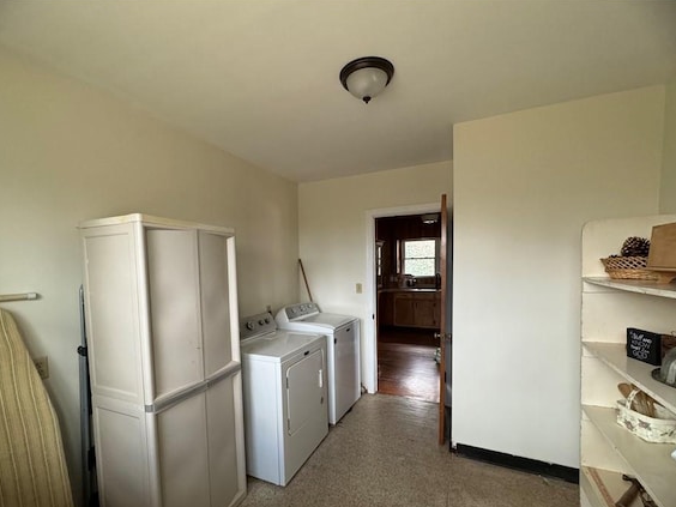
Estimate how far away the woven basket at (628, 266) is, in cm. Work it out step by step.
Edge pixels: (605, 272), (657, 273)
True size ≈ 21.5 cm
Apparent size = sqrt((657 - 605)^2 + (273 - 272)^2) = 52 px
Focal length ≈ 300 px
Distance from the camera = focal length * true size / apparent size = 300 * 21.5 / 52 = 124.0 cm
